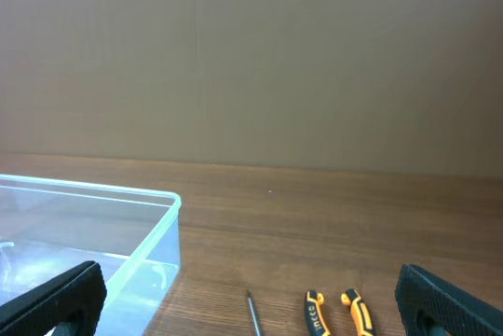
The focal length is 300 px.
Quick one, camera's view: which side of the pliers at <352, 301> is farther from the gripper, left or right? Right.
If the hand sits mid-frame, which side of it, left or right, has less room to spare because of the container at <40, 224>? Left.
